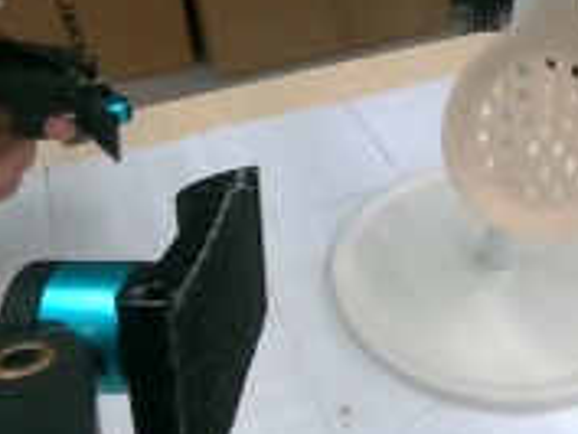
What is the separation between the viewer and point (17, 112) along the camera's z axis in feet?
1.347

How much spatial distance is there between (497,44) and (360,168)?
249 mm

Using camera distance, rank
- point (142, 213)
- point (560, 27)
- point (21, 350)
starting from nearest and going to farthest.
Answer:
1. point (21, 350)
2. point (560, 27)
3. point (142, 213)

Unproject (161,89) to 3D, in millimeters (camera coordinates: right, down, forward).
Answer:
(-349, -357, 2027)

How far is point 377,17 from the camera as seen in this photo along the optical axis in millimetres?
2112

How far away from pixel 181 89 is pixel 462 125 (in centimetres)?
176.5

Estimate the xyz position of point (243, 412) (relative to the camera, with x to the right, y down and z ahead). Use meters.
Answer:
(-0.023, 0.104, 0.387)

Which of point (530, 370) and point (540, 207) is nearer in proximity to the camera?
point (540, 207)

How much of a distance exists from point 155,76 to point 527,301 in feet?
5.956

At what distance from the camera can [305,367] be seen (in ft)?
1.331

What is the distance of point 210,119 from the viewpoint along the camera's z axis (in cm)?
65.5

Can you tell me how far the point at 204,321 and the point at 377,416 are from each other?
12.37 inches

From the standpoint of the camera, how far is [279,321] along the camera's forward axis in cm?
43.4

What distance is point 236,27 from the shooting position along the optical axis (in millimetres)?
1980

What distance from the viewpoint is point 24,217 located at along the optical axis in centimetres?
54.3

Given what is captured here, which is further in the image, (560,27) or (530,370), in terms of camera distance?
(530,370)

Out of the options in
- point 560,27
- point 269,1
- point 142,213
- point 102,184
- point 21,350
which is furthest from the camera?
point 269,1

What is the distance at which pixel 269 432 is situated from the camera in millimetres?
375

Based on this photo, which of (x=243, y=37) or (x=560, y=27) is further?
(x=243, y=37)

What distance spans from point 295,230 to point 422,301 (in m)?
0.117

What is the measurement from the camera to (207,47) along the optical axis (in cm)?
205.2

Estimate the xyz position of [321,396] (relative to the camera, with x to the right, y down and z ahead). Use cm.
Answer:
(1.9, 9.7, 38.9)
